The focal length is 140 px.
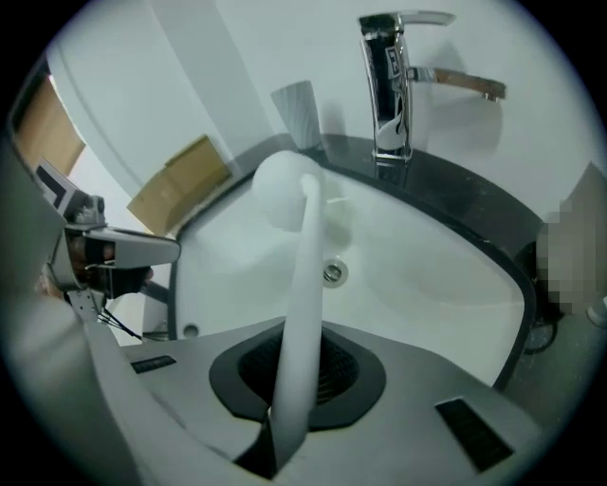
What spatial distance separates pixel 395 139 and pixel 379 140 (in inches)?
0.88

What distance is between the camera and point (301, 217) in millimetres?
173

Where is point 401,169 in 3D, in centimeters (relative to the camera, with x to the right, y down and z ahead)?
(14.0, -10.4, 16.7)

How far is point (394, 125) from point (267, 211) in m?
0.201

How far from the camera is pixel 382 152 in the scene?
0.579 feet

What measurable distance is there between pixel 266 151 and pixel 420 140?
402 millimetres

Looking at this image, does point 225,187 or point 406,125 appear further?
point 225,187

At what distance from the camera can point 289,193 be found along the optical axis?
0.161 meters

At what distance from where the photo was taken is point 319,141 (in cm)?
28.5

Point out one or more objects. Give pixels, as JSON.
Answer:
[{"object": "cleaning brush", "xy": [302, 304]}]

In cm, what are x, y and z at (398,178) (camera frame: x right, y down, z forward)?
(12.5, -8.3, 15.8)

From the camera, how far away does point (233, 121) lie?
1.475 feet

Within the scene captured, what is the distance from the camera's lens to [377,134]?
6.28 inches

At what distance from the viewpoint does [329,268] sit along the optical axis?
1.020 ft

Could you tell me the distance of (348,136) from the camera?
0.276 meters

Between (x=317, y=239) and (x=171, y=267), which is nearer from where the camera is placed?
(x=317, y=239)

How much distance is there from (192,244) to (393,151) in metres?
0.404

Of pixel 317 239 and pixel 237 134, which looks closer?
pixel 317 239
